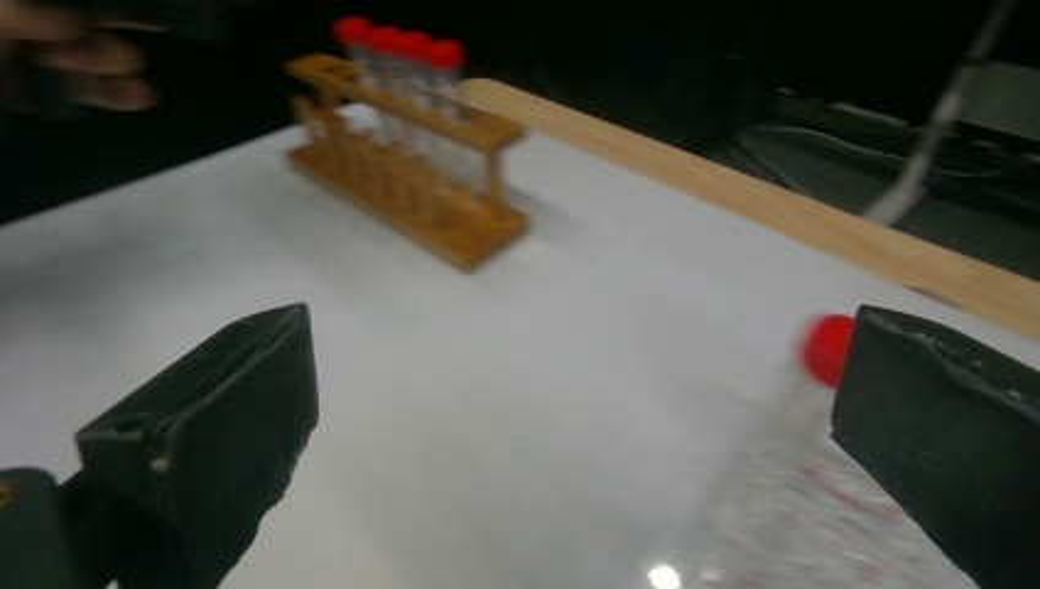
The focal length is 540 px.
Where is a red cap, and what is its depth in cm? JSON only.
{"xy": [825, 349], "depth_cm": 14.8}
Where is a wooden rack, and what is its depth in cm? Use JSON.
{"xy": [457, 214], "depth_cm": 40.0}
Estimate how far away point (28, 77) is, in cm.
26.9
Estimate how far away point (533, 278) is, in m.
0.37
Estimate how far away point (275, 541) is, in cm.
23.8
